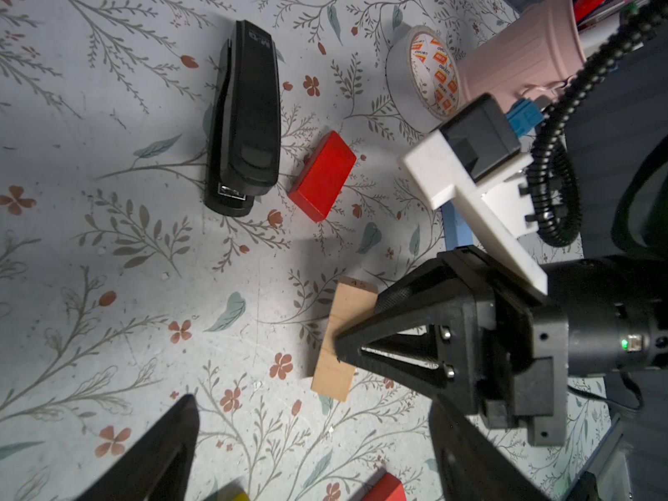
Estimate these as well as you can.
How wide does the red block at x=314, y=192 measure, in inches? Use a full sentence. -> The real-world width of the red block at x=314, y=192 is close to 1.3 in.
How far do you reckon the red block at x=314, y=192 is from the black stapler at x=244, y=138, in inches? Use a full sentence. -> The distance of the red block at x=314, y=192 from the black stapler at x=244, y=138 is about 2.7 in.
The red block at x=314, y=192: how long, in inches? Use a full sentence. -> In real life, the red block at x=314, y=192 is about 2.5 in long.
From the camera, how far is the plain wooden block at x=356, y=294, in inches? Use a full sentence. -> The picture puts the plain wooden block at x=356, y=294 at a depth of 6.6 in.
